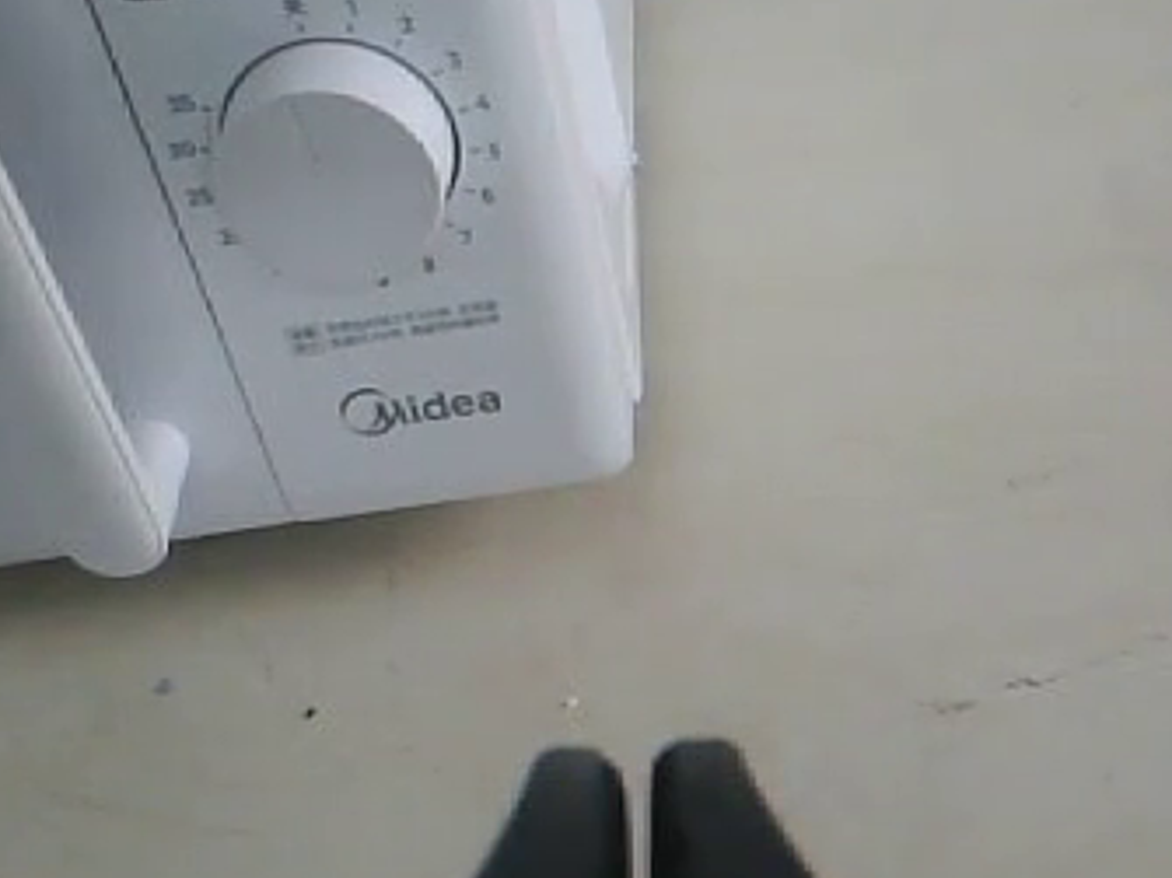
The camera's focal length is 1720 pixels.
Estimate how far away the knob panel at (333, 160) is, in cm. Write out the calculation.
Actual size ~ 4.6 cm
Opposite edges: (231, 88), (433, 232)
Apparent size = sqrt((433 - 231)**2 + (232 - 88)**2) = 248 px
Distance from the camera = focal length * actual size / apparent size = 1720 * 4.6 / 248 = 31.9 cm
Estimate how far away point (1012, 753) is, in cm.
32.7
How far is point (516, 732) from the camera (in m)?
0.356
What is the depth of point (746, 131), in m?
0.546
